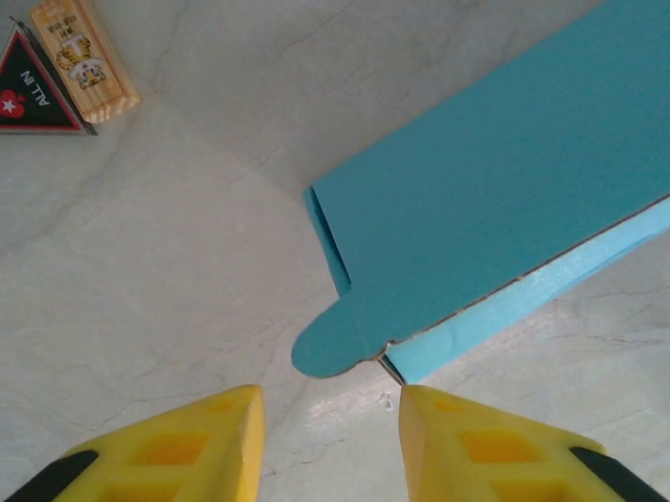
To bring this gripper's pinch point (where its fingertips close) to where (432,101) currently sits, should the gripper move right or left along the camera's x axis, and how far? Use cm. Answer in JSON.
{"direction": "right", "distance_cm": 5.7}

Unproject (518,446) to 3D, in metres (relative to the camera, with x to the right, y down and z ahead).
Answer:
(0.032, 0.033, 0.069)

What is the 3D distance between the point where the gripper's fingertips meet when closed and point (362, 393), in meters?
0.17

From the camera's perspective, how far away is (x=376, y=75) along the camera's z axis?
226 mm

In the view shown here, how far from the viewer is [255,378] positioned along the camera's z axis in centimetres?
25.7

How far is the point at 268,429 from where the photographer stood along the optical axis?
262mm

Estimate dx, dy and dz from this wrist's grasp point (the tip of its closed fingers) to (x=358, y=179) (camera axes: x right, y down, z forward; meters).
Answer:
(0.015, -0.074, 0.124)

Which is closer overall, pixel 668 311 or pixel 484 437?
pixel 484 437

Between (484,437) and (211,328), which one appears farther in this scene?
(211,328)

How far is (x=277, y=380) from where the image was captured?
25.7cm

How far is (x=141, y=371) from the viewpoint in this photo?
0.26m

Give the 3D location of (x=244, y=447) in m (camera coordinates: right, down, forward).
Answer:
(-0.015, 0.036, 0.074)

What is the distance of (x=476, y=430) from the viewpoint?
7.0 cm

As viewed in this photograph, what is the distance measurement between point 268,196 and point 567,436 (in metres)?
0.20

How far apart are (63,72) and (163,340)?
15.9cm

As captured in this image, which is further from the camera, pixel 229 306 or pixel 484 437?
pixel 229 306

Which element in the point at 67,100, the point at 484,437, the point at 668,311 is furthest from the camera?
the point at 668,311

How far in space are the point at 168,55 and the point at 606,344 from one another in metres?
0.31

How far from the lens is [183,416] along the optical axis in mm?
75

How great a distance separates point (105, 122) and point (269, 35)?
0.10 meters

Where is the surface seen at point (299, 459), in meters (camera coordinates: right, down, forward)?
(-0.019, 0.135, 0.266)

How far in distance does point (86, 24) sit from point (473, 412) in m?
0.25

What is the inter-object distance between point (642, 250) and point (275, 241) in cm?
21.6

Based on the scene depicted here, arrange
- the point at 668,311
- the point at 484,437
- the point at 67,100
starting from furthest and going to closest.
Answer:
the point at 668,311, the point at 67,100, the point at 484,437

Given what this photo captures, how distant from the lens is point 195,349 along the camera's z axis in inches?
10.01

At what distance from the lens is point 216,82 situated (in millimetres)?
228

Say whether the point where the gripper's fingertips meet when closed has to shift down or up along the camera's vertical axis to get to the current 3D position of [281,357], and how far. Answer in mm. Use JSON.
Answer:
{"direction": "down", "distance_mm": 30}
